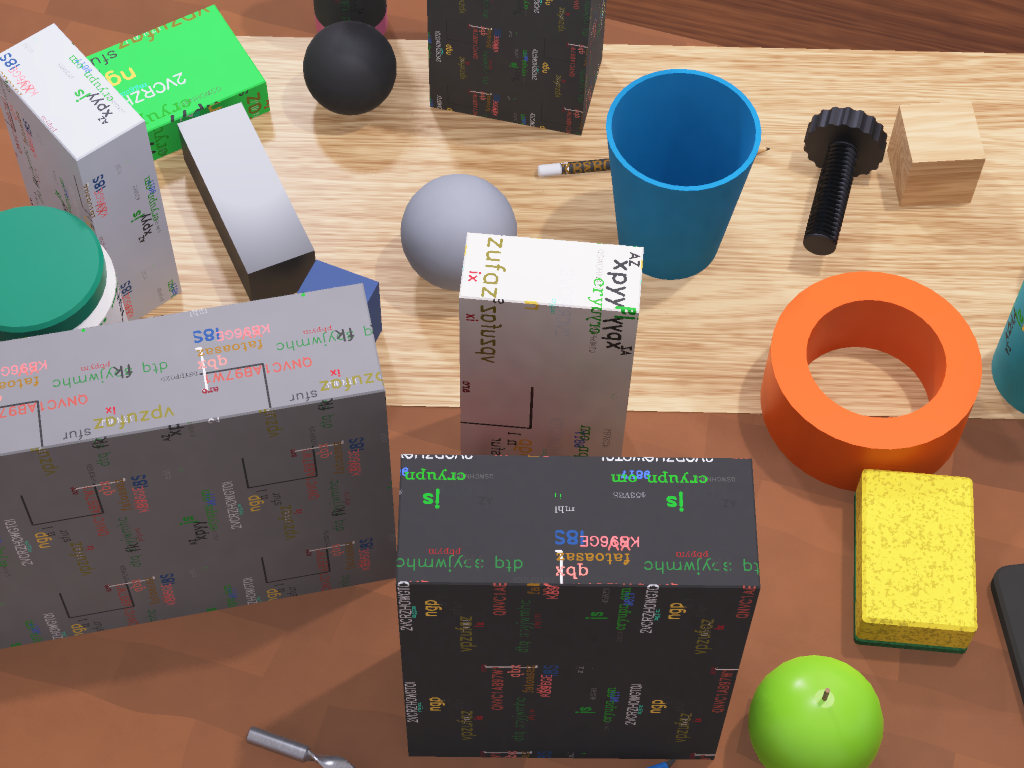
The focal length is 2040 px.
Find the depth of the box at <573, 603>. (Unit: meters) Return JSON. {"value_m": 0.879}
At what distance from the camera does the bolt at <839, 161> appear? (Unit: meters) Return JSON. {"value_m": 1.197}
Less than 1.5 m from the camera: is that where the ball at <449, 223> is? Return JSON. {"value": true}
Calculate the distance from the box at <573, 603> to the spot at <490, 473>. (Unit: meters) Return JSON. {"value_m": 0.067}
